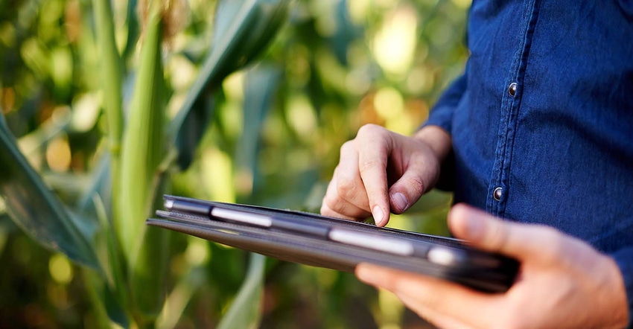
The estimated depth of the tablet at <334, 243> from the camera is 47.6 cm.
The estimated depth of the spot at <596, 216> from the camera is 56.8 cm.
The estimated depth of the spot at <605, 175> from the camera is 56.7 cm.
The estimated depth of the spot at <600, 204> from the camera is 56.7 cm.
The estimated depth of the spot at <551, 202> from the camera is 59.3 cm.
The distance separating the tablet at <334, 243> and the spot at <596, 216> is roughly 21.4 cm.
